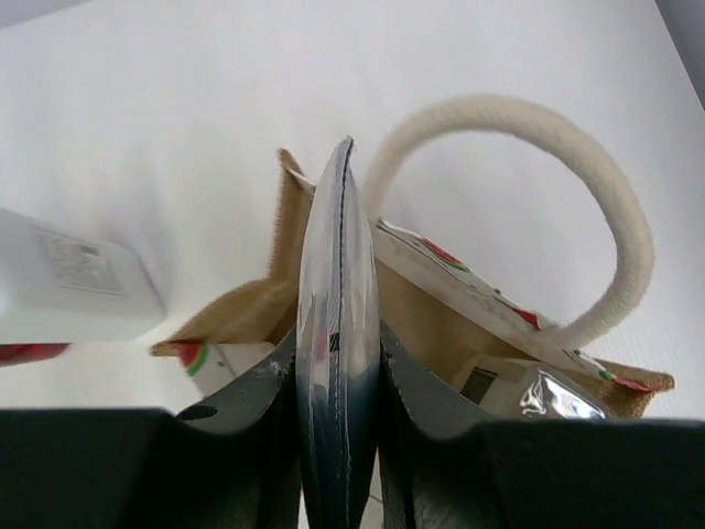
| the spot at (382, 335) camera depth | 13 cm |
| depth reading for the spot at (50, 216) | 41 cm |
| depth offset the spot at (126, 58) relative to the spot at (684, 244) | 8 cm |
| the spot at (595, 164) range from camera | 11 cm |
